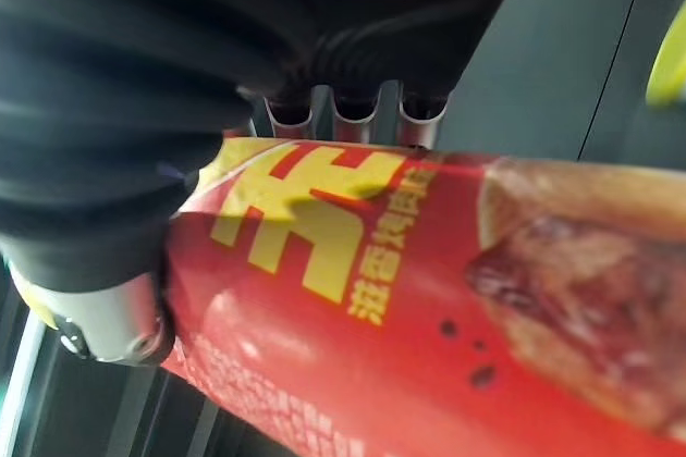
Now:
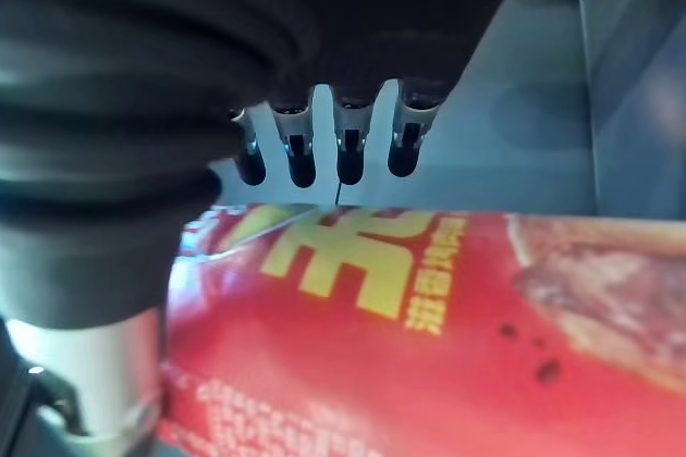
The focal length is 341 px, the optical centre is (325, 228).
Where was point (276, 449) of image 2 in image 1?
moved
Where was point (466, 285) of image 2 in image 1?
moved
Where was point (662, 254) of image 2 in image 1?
on the gripper
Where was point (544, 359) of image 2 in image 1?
moved
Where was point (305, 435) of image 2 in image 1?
moved
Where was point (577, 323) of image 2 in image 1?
moved
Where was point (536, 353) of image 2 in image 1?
moved
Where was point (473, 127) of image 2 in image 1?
out of view
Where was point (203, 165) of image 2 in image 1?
on the gripper
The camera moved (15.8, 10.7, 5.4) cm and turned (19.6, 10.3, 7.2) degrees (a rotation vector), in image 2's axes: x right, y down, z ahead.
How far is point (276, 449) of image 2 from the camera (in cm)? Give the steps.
Match in image 1: it moved, so can't triangulate
Depth by eye ≈ 7.4 cm
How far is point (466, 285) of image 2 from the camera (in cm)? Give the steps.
Match in image 1: it moved, so can't triangulate
Depth by eye ≈ 7.1 cm
